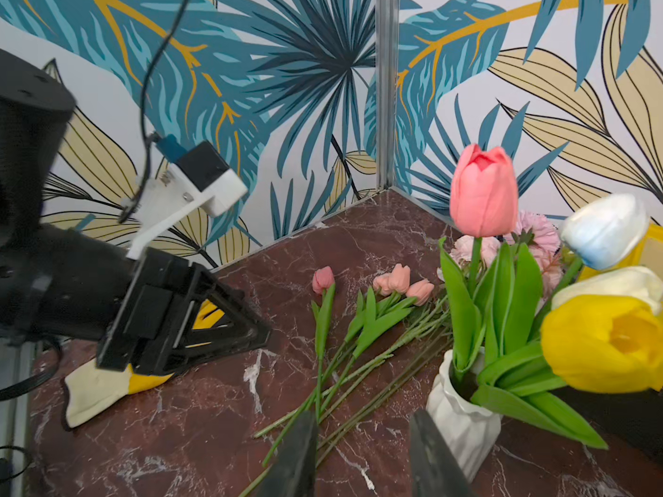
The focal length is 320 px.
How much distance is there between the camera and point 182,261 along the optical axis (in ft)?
0.71

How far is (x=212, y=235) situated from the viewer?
657mm

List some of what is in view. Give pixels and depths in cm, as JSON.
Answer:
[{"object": "white vase", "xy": [461, 420], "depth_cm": 23.2}, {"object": "yellow tulip", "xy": [603, 342], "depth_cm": 10.1}]

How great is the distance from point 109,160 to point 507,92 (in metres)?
0.62

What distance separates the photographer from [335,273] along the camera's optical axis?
58.3 cm

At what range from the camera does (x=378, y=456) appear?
36.4cm

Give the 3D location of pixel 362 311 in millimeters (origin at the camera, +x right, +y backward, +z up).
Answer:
(49, -483, -89)

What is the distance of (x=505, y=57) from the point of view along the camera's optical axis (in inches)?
18.34

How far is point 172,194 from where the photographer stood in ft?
0.77

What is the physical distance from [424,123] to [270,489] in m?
0.69

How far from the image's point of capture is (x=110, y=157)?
0.51 m

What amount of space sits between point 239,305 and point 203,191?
80 millimetres

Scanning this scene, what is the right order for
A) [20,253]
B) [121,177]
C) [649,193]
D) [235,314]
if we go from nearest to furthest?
[20,253], [235,314], [649,193], [121,177]

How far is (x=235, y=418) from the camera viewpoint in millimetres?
418

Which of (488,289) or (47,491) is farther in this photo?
(47,491)

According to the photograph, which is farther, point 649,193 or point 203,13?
point 203,13

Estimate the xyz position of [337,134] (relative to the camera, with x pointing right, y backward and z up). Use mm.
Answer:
(17, -702, 234)

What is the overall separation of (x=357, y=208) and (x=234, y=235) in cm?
26.9
